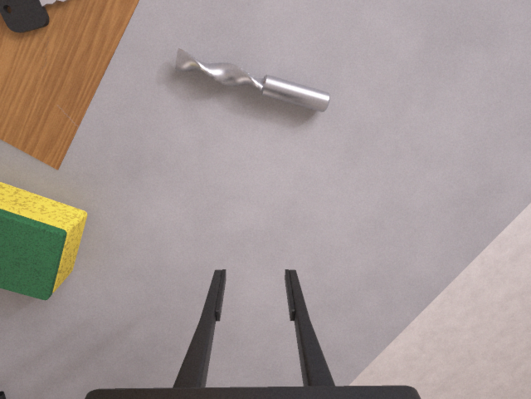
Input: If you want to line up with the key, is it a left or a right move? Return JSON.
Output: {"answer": "left"}
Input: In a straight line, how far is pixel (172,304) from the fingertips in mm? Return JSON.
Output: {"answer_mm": 122}
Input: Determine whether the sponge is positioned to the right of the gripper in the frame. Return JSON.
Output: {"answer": false}
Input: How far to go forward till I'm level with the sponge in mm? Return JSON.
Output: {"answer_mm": 27}
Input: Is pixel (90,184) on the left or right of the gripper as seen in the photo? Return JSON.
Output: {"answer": "left"}
